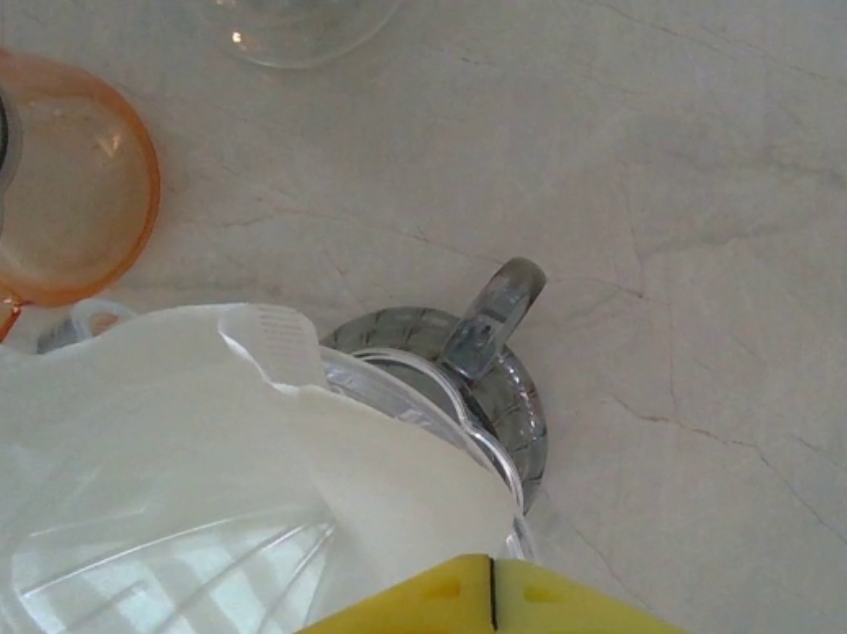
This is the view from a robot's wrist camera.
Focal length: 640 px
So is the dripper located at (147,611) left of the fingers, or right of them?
left

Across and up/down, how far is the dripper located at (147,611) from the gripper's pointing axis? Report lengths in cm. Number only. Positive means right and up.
[-7.1, -3.5]

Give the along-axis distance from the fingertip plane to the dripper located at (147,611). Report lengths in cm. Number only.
2.7

